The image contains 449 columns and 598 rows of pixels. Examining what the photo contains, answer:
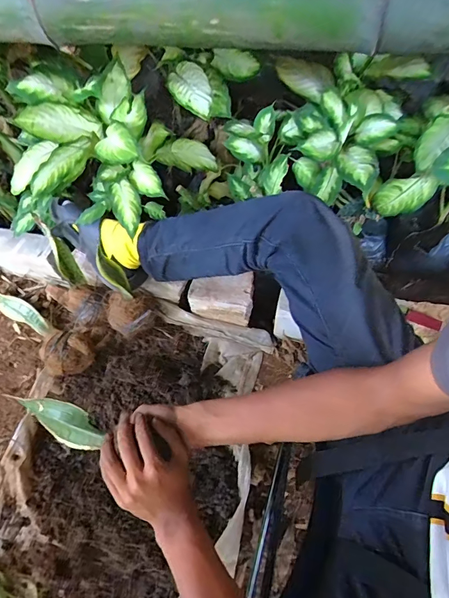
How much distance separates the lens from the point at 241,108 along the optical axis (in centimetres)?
134.3

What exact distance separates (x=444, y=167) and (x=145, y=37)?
1.629 feet

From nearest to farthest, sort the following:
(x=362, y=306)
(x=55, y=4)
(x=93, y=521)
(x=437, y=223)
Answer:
(x=55, y=4)
(x=362, y=306)
(x=93, y=521)
(x=437, y=223)

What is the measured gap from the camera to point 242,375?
89.8 centimetres

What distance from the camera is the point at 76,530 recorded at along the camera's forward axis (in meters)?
0.693

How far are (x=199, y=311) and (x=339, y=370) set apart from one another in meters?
0.466

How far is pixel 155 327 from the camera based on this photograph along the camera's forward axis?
37.32 inches

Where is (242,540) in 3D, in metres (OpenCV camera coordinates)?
(0.032, 0.434, 0.702)

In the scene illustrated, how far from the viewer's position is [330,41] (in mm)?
370

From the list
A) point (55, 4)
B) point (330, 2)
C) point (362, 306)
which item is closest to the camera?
point (330, 2)

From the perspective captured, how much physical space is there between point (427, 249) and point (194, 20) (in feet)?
2.282

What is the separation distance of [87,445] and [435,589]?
0.435m

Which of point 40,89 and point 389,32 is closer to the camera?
point 389,32

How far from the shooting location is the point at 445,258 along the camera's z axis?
0.880 metres

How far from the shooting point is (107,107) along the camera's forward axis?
786 millimetres

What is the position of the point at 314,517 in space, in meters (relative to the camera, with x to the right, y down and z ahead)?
(0.111, 0.270, 0.483)

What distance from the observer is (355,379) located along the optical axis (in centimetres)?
46.4

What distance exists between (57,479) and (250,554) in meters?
0.397

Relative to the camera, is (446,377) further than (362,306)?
No

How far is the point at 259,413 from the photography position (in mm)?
495

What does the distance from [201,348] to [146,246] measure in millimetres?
277

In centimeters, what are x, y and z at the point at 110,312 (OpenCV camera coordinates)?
(-26.0, 3.1, 89.0)
